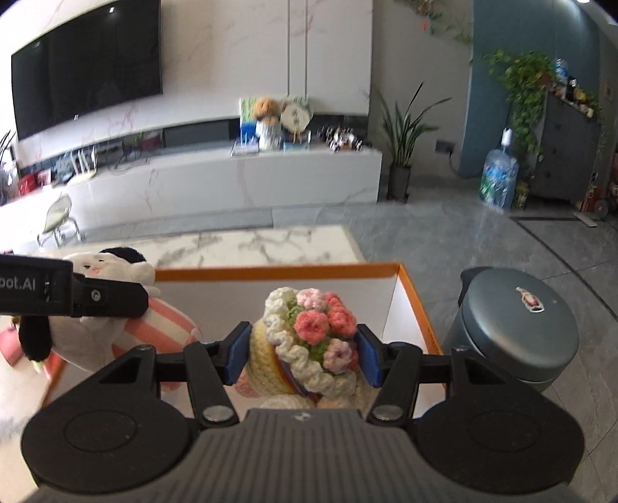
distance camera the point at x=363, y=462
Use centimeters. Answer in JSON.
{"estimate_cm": 4.1}

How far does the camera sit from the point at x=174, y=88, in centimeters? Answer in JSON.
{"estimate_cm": 133.9}

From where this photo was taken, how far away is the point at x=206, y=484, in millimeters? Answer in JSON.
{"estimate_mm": 35}

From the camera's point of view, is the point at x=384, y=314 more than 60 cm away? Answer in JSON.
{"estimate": false}

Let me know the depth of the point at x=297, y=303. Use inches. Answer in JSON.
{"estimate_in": 5.6}

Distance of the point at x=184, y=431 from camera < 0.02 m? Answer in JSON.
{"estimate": false}

